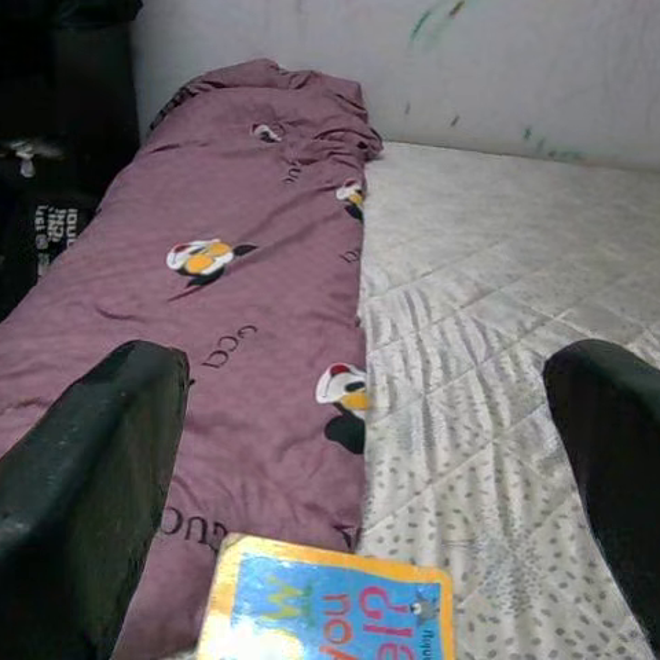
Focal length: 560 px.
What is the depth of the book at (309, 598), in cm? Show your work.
Actual span ≈ 18.1 cm
Edge pixels: (209, 598), (451, 598)
Span in the image = 451 − 209 = 242 px
Depth = focal length × actual span / span in the image = 560 × 18.1 / 242 = 41.9 cm
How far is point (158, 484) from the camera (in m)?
0.089
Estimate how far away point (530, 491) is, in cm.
54.0
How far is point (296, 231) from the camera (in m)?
0.875
